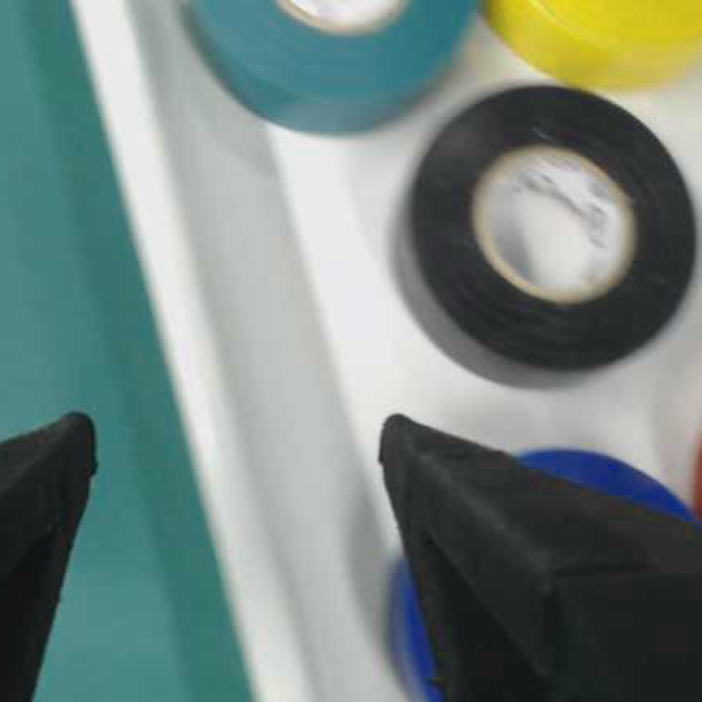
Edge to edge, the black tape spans 6.6 cm.
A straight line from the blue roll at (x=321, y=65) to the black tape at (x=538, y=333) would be 8.0 cm long.
